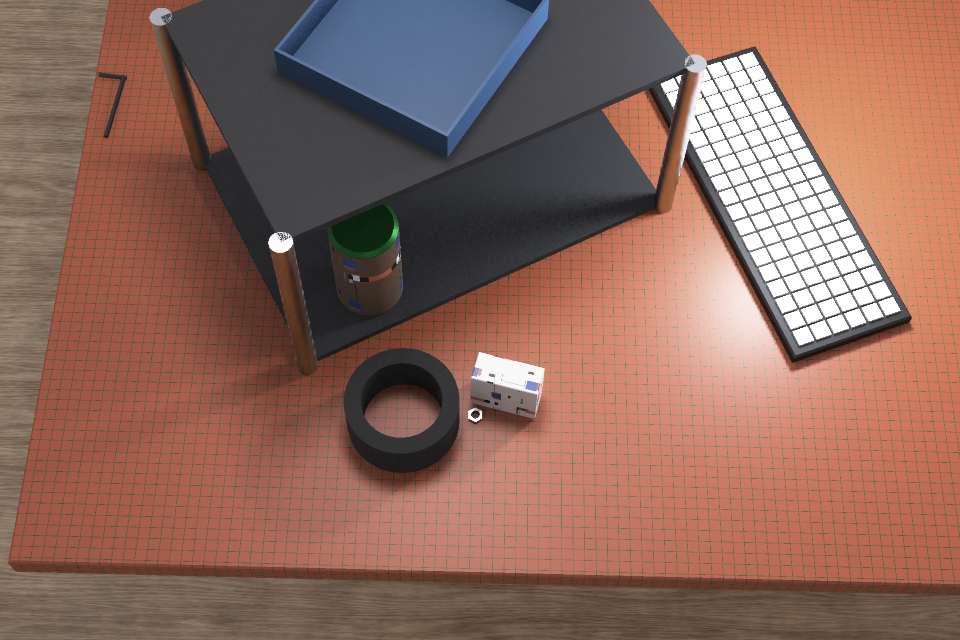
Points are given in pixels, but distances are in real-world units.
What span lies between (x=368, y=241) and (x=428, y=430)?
18.2cm

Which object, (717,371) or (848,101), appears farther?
(848,101)

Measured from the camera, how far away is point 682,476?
1359 millimetres

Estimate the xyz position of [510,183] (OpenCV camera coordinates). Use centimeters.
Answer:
(3.2, -14.2, 149.7)

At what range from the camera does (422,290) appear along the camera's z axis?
1.44 metres

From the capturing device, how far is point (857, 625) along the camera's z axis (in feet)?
6.59

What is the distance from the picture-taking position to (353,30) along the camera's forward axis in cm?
129.5

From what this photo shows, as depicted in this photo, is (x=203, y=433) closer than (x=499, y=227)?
Yes

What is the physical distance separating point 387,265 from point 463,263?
5.00 inches

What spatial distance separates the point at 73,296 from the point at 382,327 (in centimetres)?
31.3

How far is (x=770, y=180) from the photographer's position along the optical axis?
149.3 centimetres

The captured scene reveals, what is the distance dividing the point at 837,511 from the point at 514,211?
0.44m

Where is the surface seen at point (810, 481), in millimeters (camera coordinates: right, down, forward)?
(312, 152, 1358)

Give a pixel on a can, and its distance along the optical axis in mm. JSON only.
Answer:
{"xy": [367, 261], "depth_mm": 1324}

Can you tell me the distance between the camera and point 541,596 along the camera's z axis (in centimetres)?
202.2

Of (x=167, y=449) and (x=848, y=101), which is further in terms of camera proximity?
(x=848, y=101)

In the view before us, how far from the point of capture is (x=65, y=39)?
2463 mm

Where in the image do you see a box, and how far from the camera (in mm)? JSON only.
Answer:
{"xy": [506, 385], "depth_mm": 1338}

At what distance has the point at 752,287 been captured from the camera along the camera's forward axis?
4.760 ft
